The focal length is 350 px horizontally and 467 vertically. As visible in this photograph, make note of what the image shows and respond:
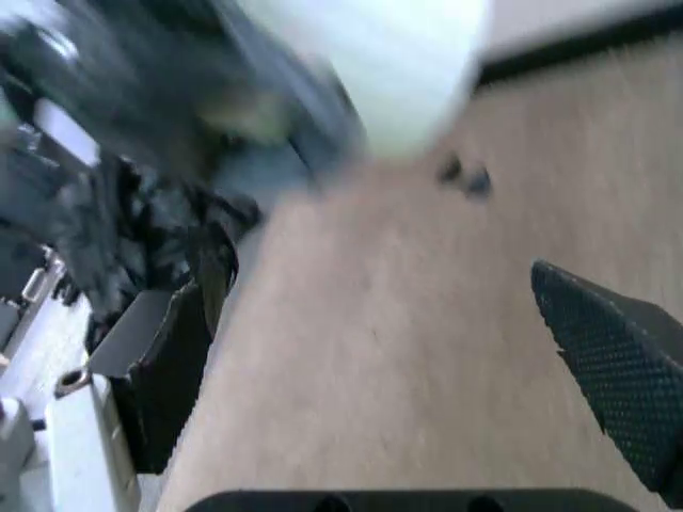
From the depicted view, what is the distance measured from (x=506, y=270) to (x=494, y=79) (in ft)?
0.89

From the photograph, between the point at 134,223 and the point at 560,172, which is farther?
the point at 134,223

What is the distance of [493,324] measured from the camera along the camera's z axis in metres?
0.45

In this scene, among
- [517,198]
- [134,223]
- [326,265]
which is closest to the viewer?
[517,198]

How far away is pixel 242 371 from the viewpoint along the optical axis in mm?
706

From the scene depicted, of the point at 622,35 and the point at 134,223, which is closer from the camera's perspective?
the point at 622,35

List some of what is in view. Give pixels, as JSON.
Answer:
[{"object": "bin", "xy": [397, 65]}]

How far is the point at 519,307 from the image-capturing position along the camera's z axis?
43.8cm

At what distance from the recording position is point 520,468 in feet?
1.20

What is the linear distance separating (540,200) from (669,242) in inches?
5.67

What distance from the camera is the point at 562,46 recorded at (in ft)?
1.66

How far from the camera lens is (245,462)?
598 mm

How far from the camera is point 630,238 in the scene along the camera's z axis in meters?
0.40

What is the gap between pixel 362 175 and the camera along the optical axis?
752 millimetres

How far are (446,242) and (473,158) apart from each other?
12.9cm

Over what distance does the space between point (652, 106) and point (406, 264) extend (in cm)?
35.8

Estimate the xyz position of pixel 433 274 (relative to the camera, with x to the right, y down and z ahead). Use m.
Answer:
(0.148, 0.019, 0.537)

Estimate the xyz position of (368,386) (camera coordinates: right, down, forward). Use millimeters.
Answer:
(46, 145, 520)
